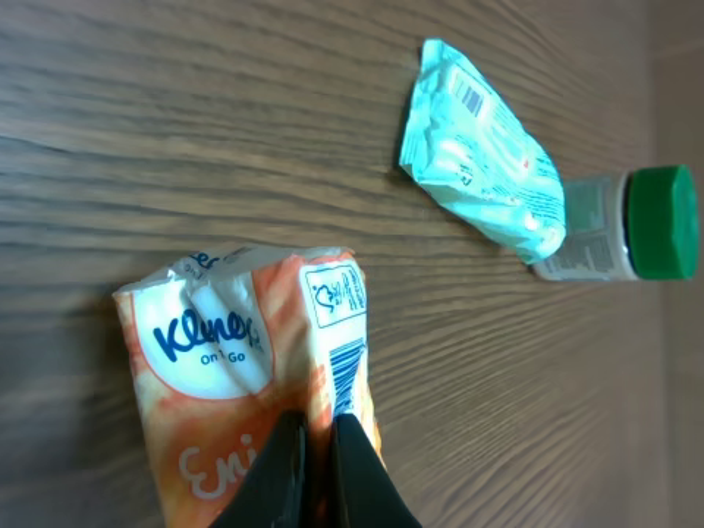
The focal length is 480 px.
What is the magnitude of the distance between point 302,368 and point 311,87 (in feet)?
0.43

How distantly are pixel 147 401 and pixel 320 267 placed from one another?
50 millimetres

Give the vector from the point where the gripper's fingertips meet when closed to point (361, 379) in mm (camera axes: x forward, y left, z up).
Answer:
(8, -8, 10)

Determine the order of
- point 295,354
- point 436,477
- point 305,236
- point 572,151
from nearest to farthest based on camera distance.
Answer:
point 295,354 < point 305,236 < point 436,477 < point 572,151

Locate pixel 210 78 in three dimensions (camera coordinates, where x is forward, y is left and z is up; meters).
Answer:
(0.153, 0.047, 0.061)

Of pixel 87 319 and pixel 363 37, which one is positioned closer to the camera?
pixel 87 319

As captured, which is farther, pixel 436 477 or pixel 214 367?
pixel 436 477

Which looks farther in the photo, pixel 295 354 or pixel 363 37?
pixel 363 37

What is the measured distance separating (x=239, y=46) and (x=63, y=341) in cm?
11.1

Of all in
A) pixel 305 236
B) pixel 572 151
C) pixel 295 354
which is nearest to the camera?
pixel 295 354

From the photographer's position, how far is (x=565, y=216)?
0.29m

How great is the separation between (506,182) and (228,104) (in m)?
0.15

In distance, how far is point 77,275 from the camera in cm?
12.2

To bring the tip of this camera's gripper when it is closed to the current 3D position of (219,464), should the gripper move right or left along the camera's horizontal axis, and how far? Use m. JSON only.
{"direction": "left", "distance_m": 0.023}

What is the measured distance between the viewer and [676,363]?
57.9cm

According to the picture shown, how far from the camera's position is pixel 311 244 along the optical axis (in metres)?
0.18

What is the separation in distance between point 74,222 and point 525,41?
1.039ft

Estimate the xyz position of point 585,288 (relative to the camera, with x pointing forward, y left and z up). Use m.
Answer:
(0.401, -0.192, -0.020)

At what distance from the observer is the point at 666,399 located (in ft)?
1.94

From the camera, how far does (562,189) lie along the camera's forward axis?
10.95 inches

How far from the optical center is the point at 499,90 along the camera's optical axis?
11.82 inches

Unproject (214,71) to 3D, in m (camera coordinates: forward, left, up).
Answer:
(0.155, 0.046, 0.064)

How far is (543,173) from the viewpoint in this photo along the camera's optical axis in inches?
10.81

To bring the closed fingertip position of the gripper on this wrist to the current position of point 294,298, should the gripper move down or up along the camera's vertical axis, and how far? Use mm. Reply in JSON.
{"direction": "up", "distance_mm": 28}

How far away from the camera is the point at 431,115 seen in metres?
0.22

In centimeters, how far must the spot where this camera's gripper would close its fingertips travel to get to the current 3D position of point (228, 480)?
2.5

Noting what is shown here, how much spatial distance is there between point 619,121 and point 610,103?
3.1 centimetres
